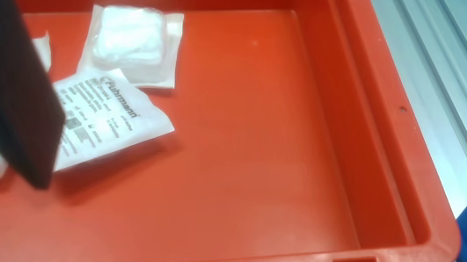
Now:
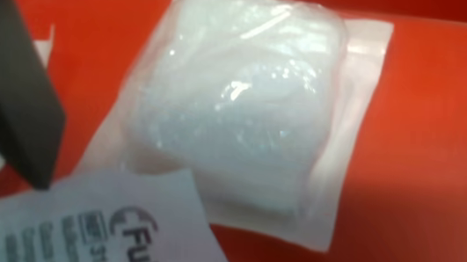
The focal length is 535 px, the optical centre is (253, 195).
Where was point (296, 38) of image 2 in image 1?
[147, 19]
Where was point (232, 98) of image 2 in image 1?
[128, 42]
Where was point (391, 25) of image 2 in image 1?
[183, 14]
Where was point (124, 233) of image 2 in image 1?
[105, 83]
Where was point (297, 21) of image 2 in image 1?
[146, 14]
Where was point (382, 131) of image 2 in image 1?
[186, 53]
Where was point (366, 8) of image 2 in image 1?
[172, 9]
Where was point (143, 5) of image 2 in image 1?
[77, 19]
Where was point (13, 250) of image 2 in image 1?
[73, 90]
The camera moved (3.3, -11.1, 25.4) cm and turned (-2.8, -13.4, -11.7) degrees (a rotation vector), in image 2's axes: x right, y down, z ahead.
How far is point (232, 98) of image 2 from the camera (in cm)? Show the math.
In image 1: (128, 42)
Lens distortion: small
Without the rotation = (128, 42) rotated by (2.8, 13.4, 11.7) degrees = (289, 7)
Disparity in y = 7 - 98 = -91 px
Pixels from centre = 7 - 195 = -188 px
Depth = (focal length * move down - pixels from centre * move ahead) / disparity = (535 * (-11.1) - (-188) * 25.4) / (-91) = (-5938.5 - (-4775.2)) / (-91) = -1163.3 / (-91) = 12.8 cm
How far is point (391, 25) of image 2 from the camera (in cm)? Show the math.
In image 1: (183, 14)
Lens distortion: small
Without the rotation = (183, 14) rotated by (2.8, 13.4, 11.7) degrees = (350, -14)
Disparity in x = 350 - 391 = -41 px
Pixels from centre = 350 - 253 = 97 px
Depth = (focal length * move right - pixels from centre * move ahead) / disparity = (535 * 3.3 - 97 * 25.4) / (-41) = (1765.5 - 2463.8) / (-41) = -698.3 / (-41) = 17.0 cm
